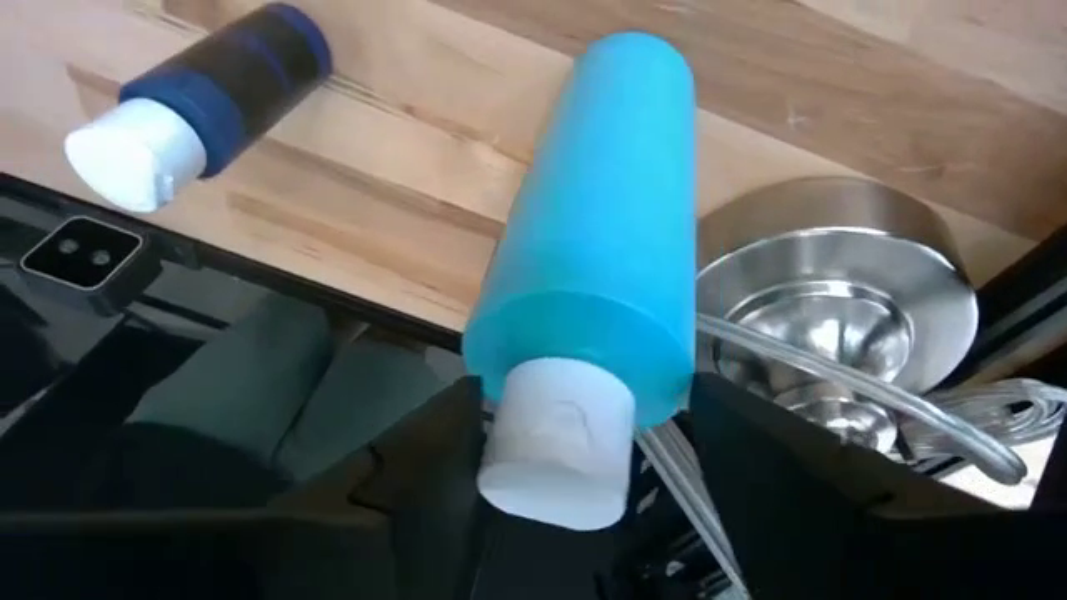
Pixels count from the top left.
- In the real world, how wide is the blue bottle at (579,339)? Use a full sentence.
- The physical width of the blue bottle at (579,339) comes out to 4.4 centimetres.
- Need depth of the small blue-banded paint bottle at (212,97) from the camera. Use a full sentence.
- From where the picture was taken, the small blue-banded paint bottle at (212,97) is about 16.4 centimetres away.
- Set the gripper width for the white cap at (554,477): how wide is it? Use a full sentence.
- Edge to edge, the white cap at (554,477) spans 2.3 centimetres.
